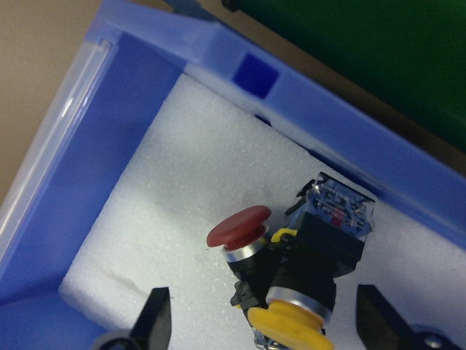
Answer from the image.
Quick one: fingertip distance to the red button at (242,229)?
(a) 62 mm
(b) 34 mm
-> (b)
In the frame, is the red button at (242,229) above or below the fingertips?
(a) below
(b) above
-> (b)
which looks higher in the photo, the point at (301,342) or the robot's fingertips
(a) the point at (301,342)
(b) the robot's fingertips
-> (b)
